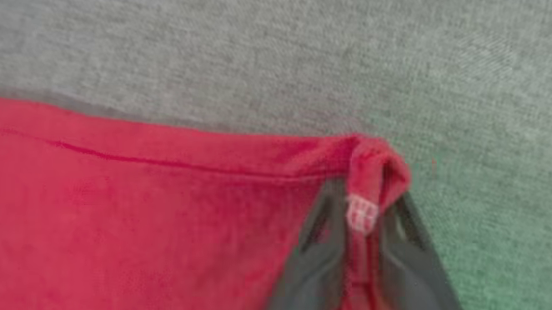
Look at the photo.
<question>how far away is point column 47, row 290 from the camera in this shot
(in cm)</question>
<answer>11.1</answer>
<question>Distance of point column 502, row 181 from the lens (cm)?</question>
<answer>10.6</answer>
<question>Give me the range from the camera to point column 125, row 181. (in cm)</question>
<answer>10.9</answer>
